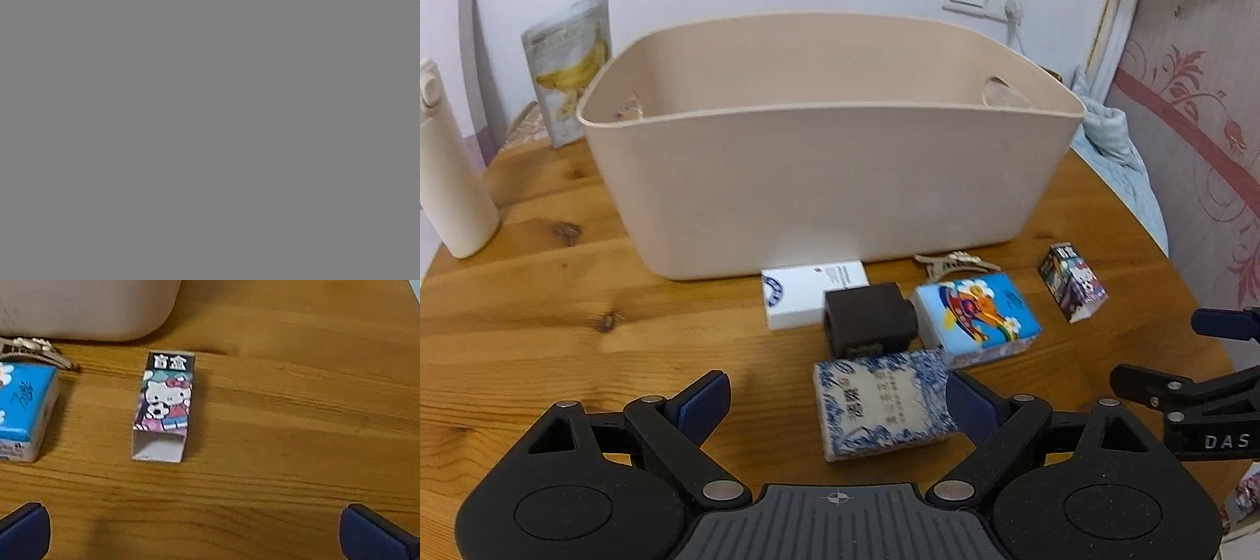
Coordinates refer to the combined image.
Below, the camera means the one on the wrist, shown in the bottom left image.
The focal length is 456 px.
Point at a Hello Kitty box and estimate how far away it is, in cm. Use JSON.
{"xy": [165, 406], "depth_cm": 20.1}
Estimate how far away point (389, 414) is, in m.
0.241
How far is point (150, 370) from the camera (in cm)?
21.6
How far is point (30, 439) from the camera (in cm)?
19.3
